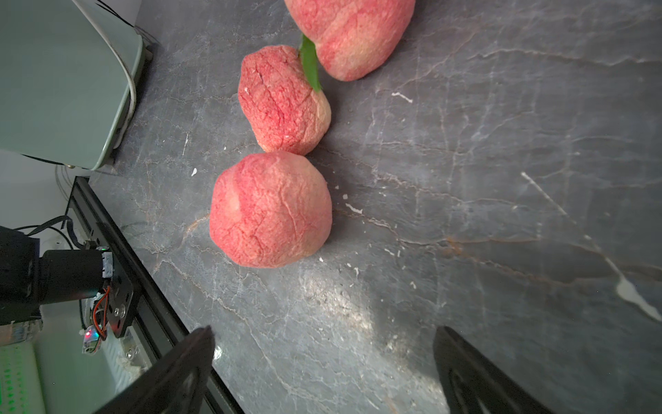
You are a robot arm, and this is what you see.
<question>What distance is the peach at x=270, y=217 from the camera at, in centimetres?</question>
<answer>11.8 cm</answer>
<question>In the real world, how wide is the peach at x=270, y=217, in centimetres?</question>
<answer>6.8 cm</answer>
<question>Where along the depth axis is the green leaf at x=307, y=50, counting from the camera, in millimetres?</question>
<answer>137 mm</answer>
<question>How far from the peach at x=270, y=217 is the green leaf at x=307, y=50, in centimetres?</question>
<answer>9.5 cm</answer>
